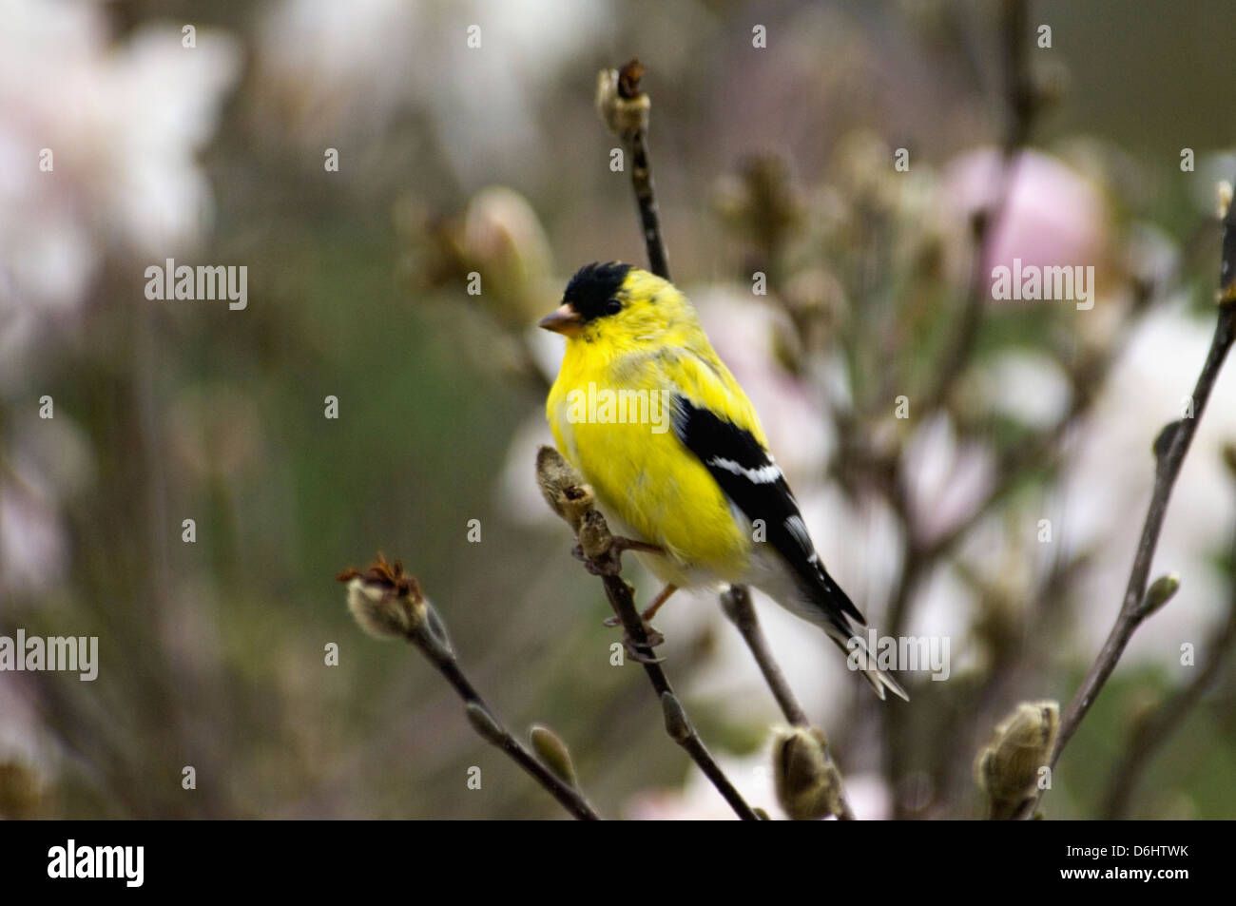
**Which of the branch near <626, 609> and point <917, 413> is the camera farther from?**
point <917, 413>

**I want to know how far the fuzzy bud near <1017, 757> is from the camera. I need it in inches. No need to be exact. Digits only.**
15

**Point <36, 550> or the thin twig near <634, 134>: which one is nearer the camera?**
thin twig near <634, 134>

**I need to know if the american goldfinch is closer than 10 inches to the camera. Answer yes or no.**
no

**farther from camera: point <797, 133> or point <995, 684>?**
point <797, 133>

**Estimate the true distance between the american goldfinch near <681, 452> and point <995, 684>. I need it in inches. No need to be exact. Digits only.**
4

